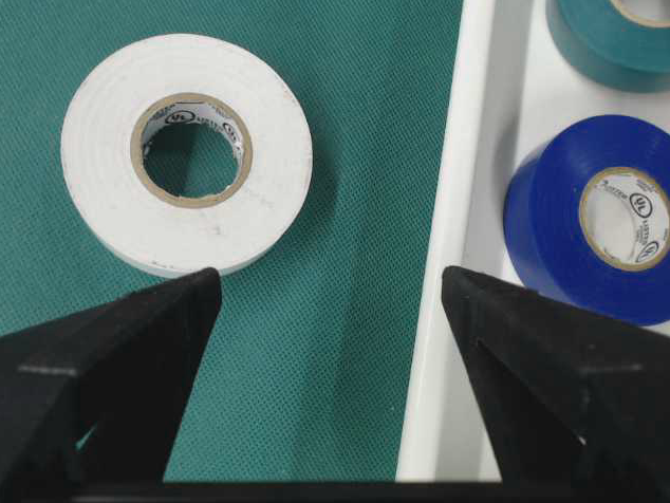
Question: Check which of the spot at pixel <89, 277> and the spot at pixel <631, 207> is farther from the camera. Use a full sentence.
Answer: Comparing how far the spot at pixel <89, 277> and the spot at pixel <631, 207> are from the camera, the farther is the spot at pixel <631, 207>.

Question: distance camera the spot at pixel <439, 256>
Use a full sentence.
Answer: In camera coordinates, the spot at pixel <439, 256> has a depth of 200 mm.

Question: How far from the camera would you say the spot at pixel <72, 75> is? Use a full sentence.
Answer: The camera's distance to the spot at pixel <72, 75> comes out to 225 mm.

